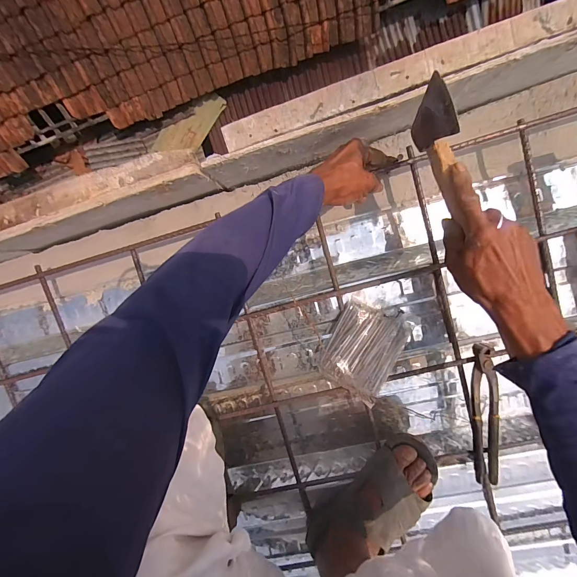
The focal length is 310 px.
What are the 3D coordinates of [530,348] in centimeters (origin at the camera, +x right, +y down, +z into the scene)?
(22.4, 5.5, 29.0)

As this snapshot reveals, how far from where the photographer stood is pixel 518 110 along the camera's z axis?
1.577ft

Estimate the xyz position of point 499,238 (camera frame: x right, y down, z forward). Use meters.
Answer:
(0.208, -0.050, 0.309)

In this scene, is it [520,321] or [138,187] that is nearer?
[520,321]

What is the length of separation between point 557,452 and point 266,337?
14.38 inches

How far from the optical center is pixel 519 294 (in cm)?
30.4

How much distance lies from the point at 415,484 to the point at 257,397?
0.941 feet

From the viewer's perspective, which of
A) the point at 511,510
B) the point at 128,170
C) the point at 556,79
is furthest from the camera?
the point at 511,510

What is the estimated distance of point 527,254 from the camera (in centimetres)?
30.9

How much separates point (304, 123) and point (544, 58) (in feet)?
1.030

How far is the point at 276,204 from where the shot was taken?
0.305 m

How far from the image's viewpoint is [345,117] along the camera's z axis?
1.293 ft

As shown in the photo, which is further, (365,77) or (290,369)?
(290,369)

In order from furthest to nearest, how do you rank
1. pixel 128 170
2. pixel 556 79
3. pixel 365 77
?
pixel 556 79
pixel 128 170
pixel 365 77

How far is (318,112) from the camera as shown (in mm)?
392

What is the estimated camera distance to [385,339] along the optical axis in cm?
46.7

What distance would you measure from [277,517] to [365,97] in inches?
26.08

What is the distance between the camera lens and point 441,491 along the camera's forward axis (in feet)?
1.682

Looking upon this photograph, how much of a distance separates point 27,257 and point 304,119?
22.01 inches

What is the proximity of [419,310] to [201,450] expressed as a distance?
0.366 metres

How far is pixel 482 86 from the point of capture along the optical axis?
16.55 inches

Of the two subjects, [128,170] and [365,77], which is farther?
[128,170]

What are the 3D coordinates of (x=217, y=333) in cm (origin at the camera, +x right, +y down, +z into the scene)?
(-5.0, 3.2, 22.3)
